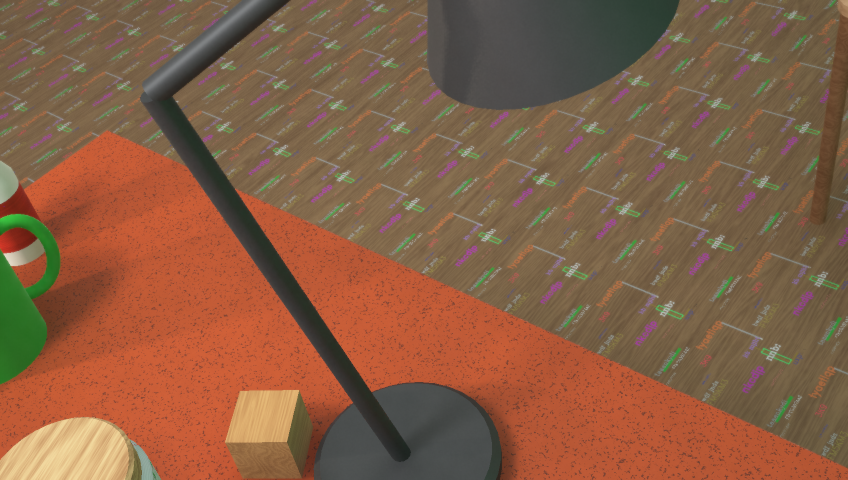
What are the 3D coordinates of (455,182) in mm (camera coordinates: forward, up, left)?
(2054, 119, -65)

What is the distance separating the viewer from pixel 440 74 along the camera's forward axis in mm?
422

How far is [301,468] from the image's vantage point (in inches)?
24.76

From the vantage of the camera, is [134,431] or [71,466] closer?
[71,466]

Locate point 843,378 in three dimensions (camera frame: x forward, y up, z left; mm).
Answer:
(1563, -217, -658)

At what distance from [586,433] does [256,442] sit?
20.4cm

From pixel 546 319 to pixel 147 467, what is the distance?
128.8 centimetres

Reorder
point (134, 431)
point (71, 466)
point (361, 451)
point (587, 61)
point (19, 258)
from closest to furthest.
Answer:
point (587, 61), point (71, 466), point (361, 451), point (134, 431), point (19, 258)

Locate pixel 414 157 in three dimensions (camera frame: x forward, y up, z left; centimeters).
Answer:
(213.5, 17.7, 2.0)

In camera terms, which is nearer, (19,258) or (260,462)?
(260,462)

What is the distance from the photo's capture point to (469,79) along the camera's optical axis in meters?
0.41

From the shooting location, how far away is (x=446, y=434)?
61.5 cm

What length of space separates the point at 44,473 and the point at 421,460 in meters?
0.22

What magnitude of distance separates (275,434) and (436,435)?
9.9cm

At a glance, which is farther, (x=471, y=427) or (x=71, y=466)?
(x=471, y=427)

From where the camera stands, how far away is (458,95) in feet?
1.36

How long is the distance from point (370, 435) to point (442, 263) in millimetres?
1267

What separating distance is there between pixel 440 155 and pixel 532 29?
5.736ft

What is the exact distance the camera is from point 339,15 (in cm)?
262.3

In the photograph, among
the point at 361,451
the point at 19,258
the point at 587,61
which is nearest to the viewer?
the point at 587,61

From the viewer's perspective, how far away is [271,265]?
1.580ft

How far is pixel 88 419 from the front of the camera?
1.680 ft

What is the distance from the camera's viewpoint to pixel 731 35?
89.97 inches
